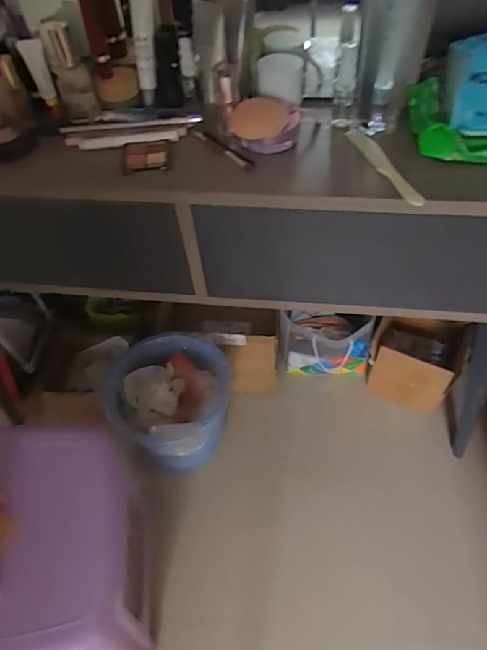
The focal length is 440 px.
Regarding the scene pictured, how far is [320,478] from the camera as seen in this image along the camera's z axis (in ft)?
3.354

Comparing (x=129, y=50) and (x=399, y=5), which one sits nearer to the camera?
(x=399, y=5)

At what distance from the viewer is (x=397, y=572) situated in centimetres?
90.7

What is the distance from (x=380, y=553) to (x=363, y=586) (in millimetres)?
77

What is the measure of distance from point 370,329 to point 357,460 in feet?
1.044

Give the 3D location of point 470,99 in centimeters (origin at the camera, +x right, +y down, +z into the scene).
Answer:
(24.3, -24.1, 47.0)

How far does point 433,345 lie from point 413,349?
53 mm

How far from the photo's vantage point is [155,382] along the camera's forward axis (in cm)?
101.3

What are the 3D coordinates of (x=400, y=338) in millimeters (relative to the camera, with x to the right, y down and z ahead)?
(427, 37, 1188)

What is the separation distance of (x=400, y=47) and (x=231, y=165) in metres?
0.220

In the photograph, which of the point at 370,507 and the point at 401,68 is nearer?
the point at 401,68

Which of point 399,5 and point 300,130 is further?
point 300,130

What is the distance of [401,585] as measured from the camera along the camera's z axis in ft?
2.925

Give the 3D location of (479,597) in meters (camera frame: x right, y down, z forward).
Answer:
(0.471, 0.542, 0.851)

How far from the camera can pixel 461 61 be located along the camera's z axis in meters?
0.465

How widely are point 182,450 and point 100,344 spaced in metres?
0.478

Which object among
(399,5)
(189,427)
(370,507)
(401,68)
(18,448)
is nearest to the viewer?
(399,5)

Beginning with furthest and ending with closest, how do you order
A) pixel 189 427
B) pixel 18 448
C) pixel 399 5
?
pixel 189 427
pixel 18 448
pixel 399 5

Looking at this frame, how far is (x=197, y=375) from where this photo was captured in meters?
1.011

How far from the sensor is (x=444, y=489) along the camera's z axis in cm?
97.8

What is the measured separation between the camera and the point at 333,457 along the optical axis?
104.2 cm

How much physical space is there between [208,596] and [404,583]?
40.9cm

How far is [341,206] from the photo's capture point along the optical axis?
49.7 centimetres
